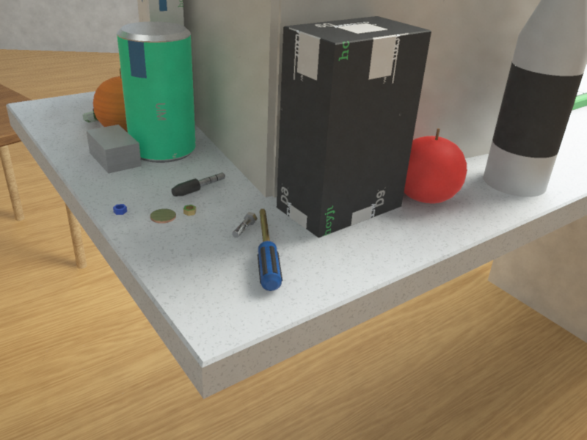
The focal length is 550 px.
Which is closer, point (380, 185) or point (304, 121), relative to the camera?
point (304, 121)

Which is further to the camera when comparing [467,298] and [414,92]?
[467,298]

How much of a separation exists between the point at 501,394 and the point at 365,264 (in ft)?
3.440

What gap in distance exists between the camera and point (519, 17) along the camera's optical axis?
0.530 meters

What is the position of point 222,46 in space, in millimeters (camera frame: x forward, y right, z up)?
(513, -66, 161)

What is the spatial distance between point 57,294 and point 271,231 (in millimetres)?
1263

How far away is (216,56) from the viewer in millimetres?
533

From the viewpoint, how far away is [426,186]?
18.48 inches

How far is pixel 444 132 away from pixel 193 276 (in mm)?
306

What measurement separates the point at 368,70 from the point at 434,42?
13.8cm

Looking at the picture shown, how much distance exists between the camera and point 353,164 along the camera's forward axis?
426mm

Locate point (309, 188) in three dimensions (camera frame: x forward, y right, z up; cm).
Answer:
(43.1, 1.2, 2.5)

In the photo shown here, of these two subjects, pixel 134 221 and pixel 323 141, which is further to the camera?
pixel 134 221

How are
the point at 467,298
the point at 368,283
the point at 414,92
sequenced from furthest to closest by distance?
the point at 467,298 → the point at 414,92 → the point at 368,283

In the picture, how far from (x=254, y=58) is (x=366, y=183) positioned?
0.138 metres

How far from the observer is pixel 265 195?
1.620ft

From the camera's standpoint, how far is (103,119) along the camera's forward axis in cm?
57.4

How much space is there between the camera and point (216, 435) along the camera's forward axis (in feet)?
3.795

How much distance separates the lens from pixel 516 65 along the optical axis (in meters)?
0.482

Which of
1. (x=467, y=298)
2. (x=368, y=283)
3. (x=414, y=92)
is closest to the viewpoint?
(x=368, y=283)

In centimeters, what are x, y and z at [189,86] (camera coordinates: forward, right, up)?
(52.6, -9.9, 12.7)

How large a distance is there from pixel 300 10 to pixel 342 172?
0.127 m

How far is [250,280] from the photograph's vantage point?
15.32 inches
